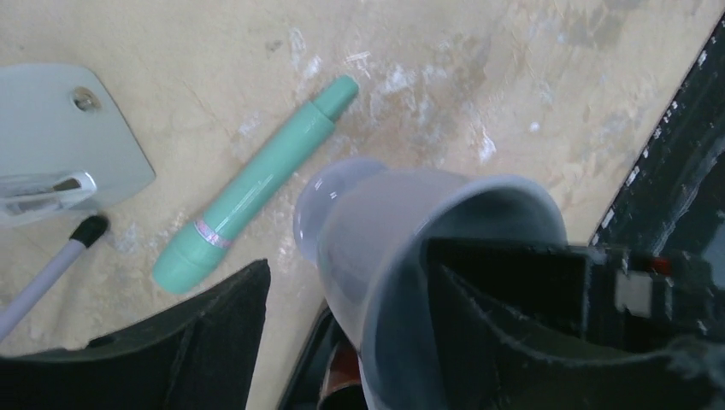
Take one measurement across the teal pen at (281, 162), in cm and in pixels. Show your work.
True size ≈ 23.2 cm
Edge pixels: (161, 286), (357, 86)
Size in pixels = √((357 − 161)² + (286 − 86)²) = 280 px
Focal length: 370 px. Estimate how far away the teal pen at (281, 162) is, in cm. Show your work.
Distance from the camera = focal length × true size / size in pixels = 370 × 23.2 / 280 = 30.7 cm
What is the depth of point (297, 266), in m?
0.354
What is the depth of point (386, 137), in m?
0.326
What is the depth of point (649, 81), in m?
0.326
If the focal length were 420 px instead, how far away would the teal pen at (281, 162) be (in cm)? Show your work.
Distance from the camera = focal length × true size / size in pixels = 420 × 23.2 / 280 = 34.8 cm
